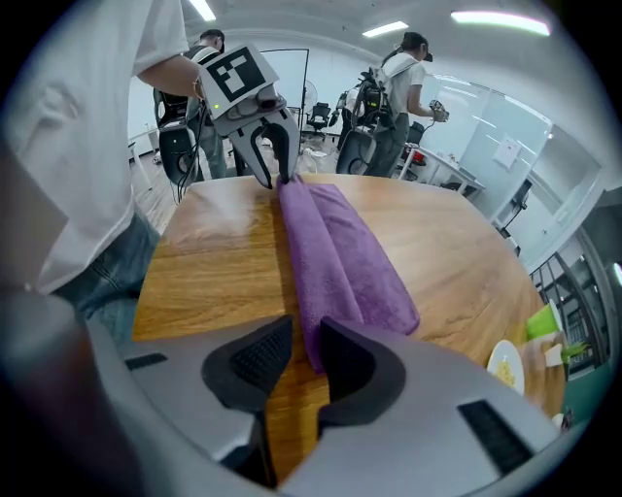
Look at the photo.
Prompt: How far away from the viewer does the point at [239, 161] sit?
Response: 1559 millimetres.

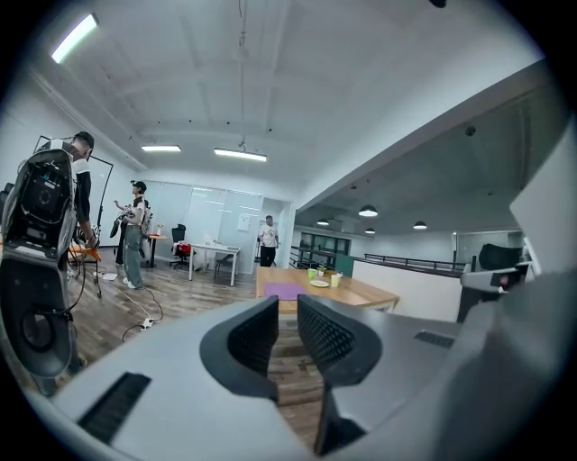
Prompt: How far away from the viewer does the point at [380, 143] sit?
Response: 1201 millimetres.

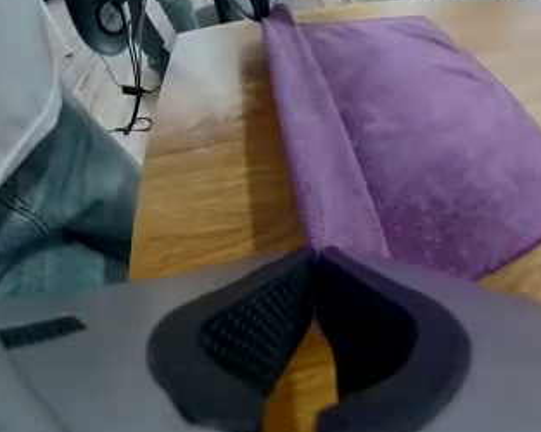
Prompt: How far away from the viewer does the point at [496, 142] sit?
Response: 144 millimetres.

